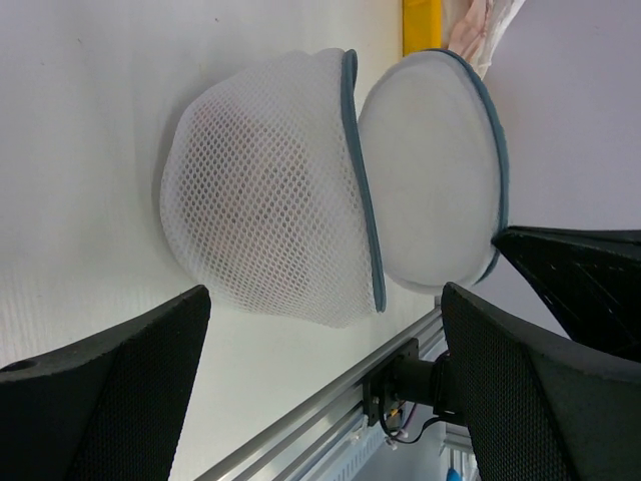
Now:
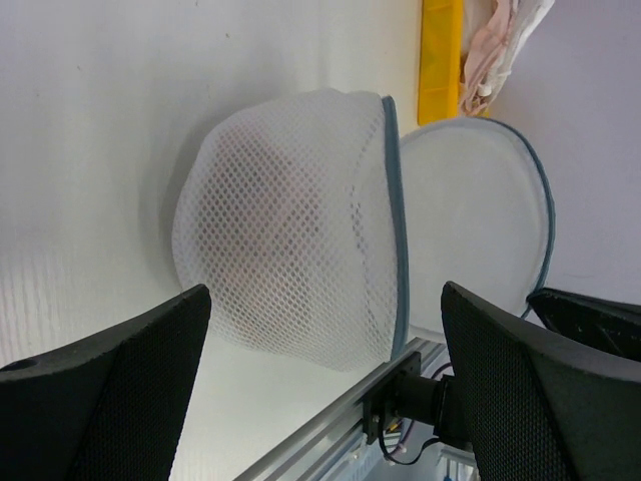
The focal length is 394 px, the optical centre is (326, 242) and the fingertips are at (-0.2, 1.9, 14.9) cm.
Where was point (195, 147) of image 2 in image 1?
[175, 125]
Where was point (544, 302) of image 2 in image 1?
[511, 243]
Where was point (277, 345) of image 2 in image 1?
[272, 306]
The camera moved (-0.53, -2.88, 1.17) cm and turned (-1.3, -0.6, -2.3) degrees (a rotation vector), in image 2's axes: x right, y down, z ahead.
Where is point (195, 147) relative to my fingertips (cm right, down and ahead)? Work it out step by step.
In image 1: (175, 125)
Lens distortion: small
With the camera's turn undone = (175, 125) rotated by (1.3, 0.6, 2.3) degrees = (184, 110)
Disparity in y = 110 - 147 = -37 px
Pixels from centre = 110 - 242 = -132 px
Depth = (focal length · move down - pixels from centre · move ahead) / disparity = (394 · (-2.88) - (-132) · 1.17) / (-37) = (-1134.72 - (-154.44)) / (-37) = -980.28 / (-37) = 26.5 cm
Right of the camera = (x - centre x) · depth / focal length = (195 - 326) · 26.5 / 394 = -8.8 cm
Down from the camera = (y - centre y) · depth / focal length = (147 - 242) · 26.5 / 394 = -6.4 cm
From the fingertips = (right, down, depth) - fingertips = (-8.8, -6.4, 26.5) - (-0.2, 1.9, 14.9) = (-8.6, -8.3, 11.6) cm
If I closed now, would that point be between the fingertips? no
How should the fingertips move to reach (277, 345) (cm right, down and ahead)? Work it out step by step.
In image 1: (272, 306)
Lens distortion: small
With the camera's turn undone = (272, 306) rotated by (1.3, 0.6, 2.3) degrees = (274, 295)
Disparity in y = 295 - 345 = -50 px
Pixels from centre = 295 - 242 = 53 px
Depth = (focal length · move down - pixels from centre · move ahead) / disparity = (394 · (-2.88) - 53 · 1.17) / (-50) = (-1134.72 - 62.01) / (-50) = -1196.73 / (-50) = 23.9 cm
Right of the camera = (x - centre x) · depth / focal length = (277 - 326) · 23.9 / 394 = -3.0 cm
Down from the camera = (y - centre y) · depth / focal length = (345 - 242) · 23.9 / 394 = 6.2 cm
From the fingertips = (right, down, depth) - fingertips = (-3.0, 6.2, 23.9) - (-0.2, 1.9, 14.9) = (-2.8, 4.3, 9.0) cm
If I closed now, would that point be between the fingertips? no
